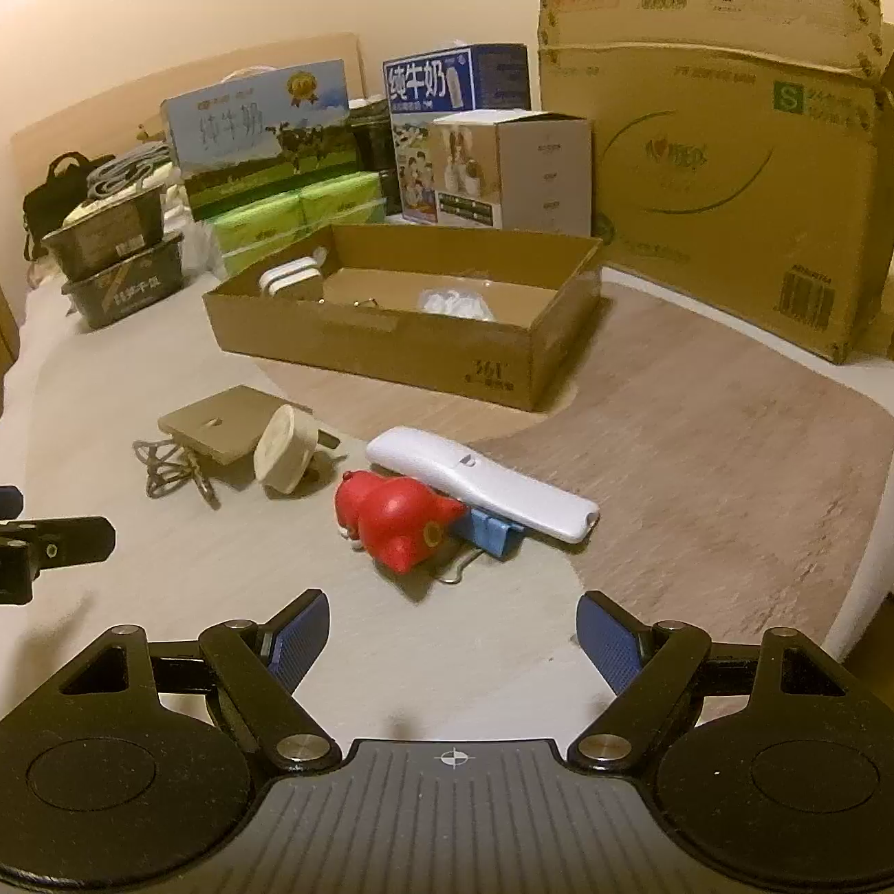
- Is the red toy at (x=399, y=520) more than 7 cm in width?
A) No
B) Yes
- A)
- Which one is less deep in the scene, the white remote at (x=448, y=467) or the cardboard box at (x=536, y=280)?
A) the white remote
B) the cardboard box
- A)
